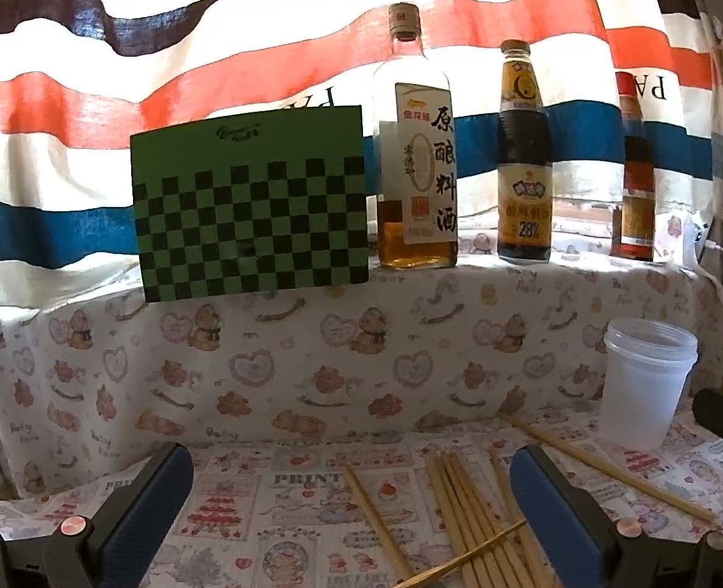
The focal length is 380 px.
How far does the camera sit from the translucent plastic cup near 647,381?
0.240 m

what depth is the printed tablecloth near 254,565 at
0.176 m

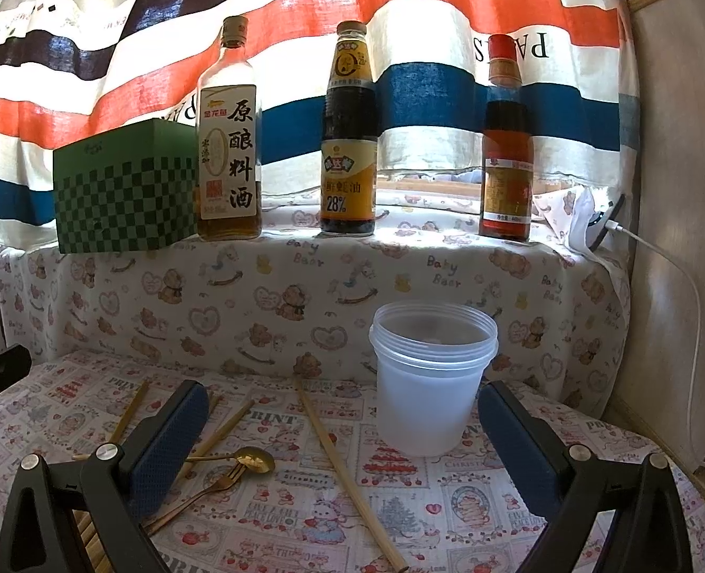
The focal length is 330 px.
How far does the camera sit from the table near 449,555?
0.138 m

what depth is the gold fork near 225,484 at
0.187 m

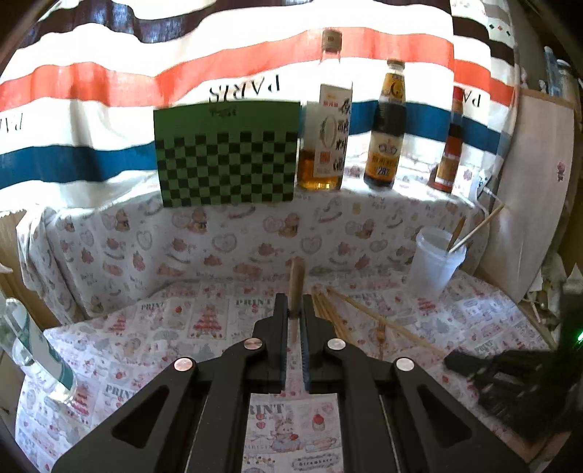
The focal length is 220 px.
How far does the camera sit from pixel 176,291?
0.329 m

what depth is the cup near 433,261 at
0.303 m

